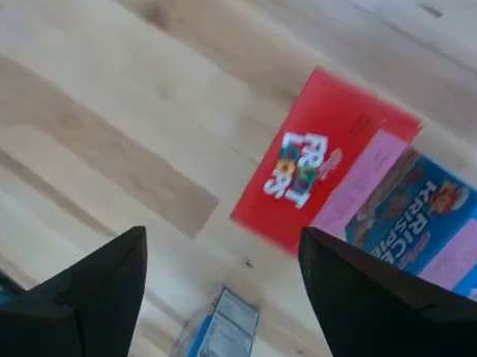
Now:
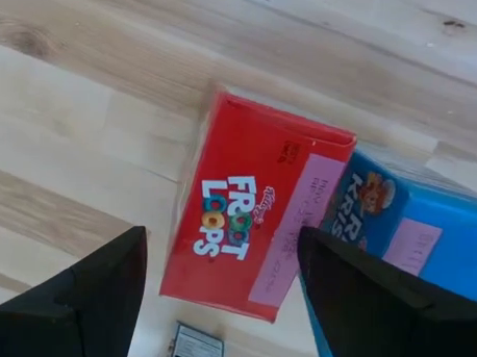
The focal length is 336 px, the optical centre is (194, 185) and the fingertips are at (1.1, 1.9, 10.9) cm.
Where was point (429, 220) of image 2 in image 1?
out of view
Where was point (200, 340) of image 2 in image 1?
[239, 306]
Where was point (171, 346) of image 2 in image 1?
[214, 303]
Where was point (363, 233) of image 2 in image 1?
[428, 229]
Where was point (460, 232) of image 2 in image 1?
out of view
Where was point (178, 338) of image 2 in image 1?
[221, 298]
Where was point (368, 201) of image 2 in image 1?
[438, 203]
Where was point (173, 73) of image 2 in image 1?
[276, 63]
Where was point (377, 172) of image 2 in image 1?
[453, 180]
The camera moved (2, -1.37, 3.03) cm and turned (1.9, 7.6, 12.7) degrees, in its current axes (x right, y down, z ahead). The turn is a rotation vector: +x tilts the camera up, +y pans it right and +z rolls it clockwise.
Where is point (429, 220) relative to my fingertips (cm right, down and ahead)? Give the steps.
Match in image 1: out of view, so can't triangulate
Depth: about 9.5 cm
Right of the camera = (x - centre x) * depth / focal length = (429 - 194) * 9.5 / 336 = 6.6 cm
Down from the camera = (y - centre y) * depth / focal length = (220 - 185) * 9.5 / 336 = 1.0 cm
From the fingertips = (right, down, depth) - fingertips = (6.6, 1.0, 9.5) - (1.1, 1.9, 10.9) = (5.5, -0.9, -1.4) cm
Between the fingers? no
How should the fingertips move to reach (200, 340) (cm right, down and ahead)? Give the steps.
Match in image 1: (239, 306)
Lens distortion: small
Without the rotation = (239, 306) rotated by (-1.9, -7.6, -12.7) degrees = (221, 309)
Shift in y = 309 - 340 = -31 px
Pixels from centre = 309 - 185 = 124 px
Depth = (focal length * move down - pixels from centre * move ahead) / shift = (336 * (-1.37) - 124 * 3.03) / (-31) = (-460.32 - 375.72) / (-31) = -836.04 / (-31) = 27.0 cm
Right of the camera = (x - centre x) * depth / focal length = (200 - 194) * 27.0 / 336 = 0.5 cm
Down from the camera = (y - centre y) * depth / focal length = (340 - 185) * 27.0 / 336 = 12.5 cm
From the fingertips = (right, down, depth) - fingertips = (0.5, 12.5, 27.0) - (1.1, 1.9, 10.9) = (-0.6, 10.6, 16.1) cm
Between the fingers? no
